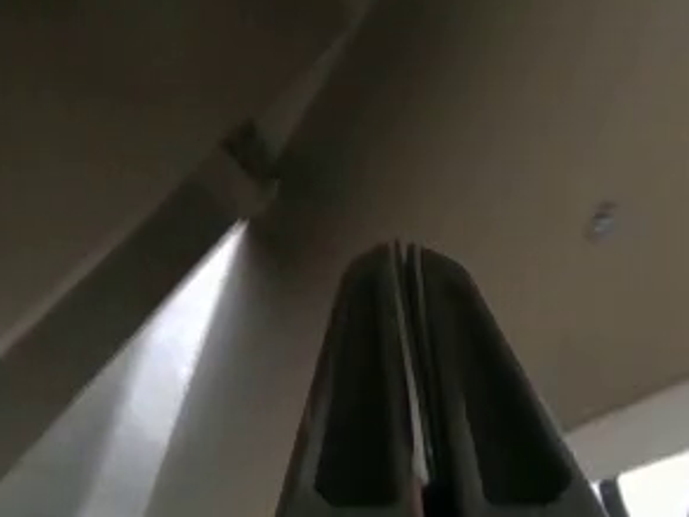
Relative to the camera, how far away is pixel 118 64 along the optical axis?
17.45 inches

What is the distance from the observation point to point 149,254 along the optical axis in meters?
0.72

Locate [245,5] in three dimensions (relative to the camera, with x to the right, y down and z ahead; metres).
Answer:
(-0.064, -0.164, 0.510)

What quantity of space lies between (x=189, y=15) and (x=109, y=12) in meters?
0.05

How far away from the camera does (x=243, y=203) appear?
717 millimetres

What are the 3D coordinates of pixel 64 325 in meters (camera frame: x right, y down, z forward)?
(-0.237, 0.057, 0.647)

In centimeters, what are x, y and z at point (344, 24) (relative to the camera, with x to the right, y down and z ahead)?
(0.0, -16.7, 56.3)

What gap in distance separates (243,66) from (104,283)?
279mm

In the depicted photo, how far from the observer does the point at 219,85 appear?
47.4cm

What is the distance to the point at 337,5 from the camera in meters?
0.56

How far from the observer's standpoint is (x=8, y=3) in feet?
1.40

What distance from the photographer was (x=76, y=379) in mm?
634

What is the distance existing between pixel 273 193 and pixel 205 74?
20.5 centimetres

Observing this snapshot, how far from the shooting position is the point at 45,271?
37.5cm

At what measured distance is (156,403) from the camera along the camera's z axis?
0.79m
